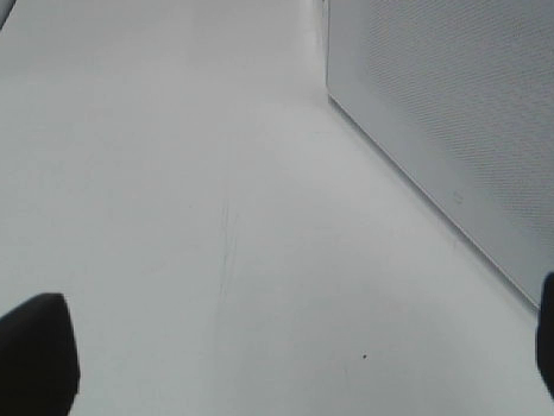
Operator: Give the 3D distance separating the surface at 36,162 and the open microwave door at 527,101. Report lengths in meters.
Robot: 0.394 m
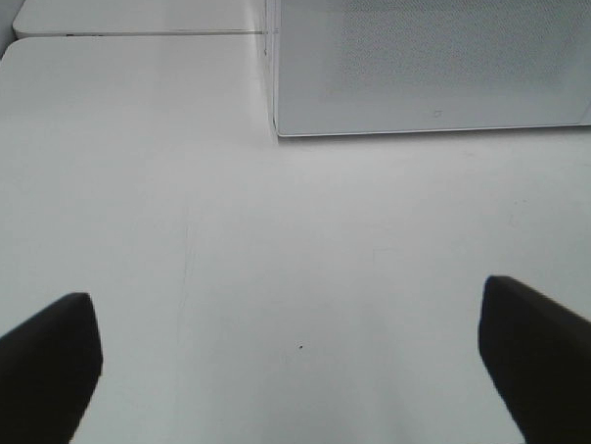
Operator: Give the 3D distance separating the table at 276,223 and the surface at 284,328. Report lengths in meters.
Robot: 0.109 m
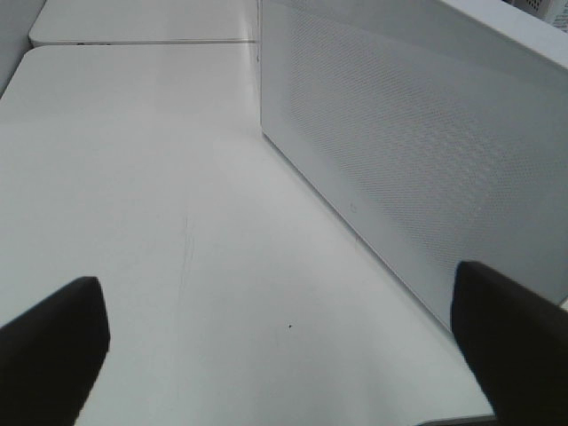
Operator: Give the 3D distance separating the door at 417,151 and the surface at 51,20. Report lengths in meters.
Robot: 0.668 m
